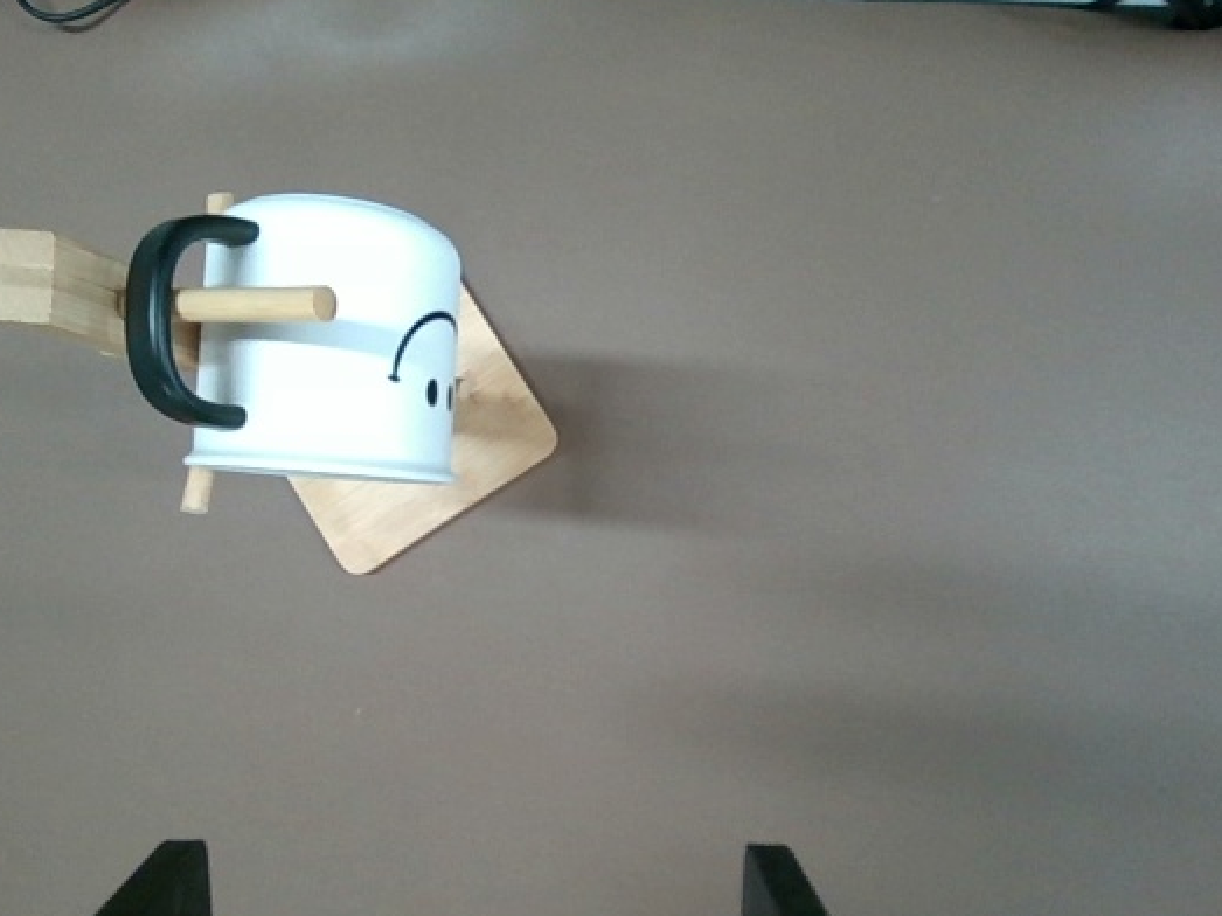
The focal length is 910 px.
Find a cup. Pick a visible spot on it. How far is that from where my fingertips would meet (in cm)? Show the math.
Where the fingertips would meet: pixel (476, 892), depth ≈ 16.4 cm
Cup: pixel (346, 398), depth ≈ 28.4 cm
Forward = object depth − fingertip depth = 28.4 − 16.4 = 12.0 cm
Right of the fingertips ≈ -4.8 cm
Down from the fingertips ≈ -11.0 cm
Distance = √(forward² + right² + down²) = √(12.0² + (-4.8)² + (-11.0)²) = 17.0 cm
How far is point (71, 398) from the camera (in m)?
0.614
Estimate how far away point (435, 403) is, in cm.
30.5
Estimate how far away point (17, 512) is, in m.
0.625
